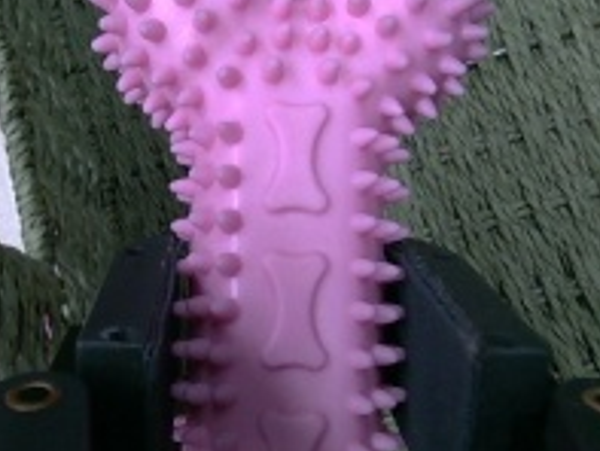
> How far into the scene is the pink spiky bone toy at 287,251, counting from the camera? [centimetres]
7.6 centimetres.
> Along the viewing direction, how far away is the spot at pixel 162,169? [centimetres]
22.0 centimetres.
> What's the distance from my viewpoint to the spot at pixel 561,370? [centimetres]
20.5 centimetres.
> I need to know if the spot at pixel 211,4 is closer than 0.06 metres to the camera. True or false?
False.
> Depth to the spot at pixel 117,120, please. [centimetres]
22.4 centimetres.
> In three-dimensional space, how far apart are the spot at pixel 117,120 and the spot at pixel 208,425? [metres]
0.170 metres.
